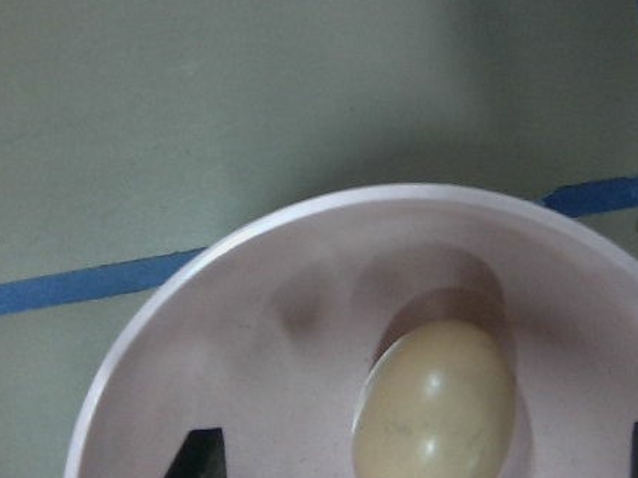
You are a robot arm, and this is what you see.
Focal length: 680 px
Is the pink bowl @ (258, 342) positioned to the left or right of the gripper in this frame? left
What's the distance from the claw tips to the tan oval egg? Report lengths in cm. Number only. 1.8
What is the projected distance from the fingertips to the pink bowl along the approach direction? Report lengths in cm. Number only. 4.0
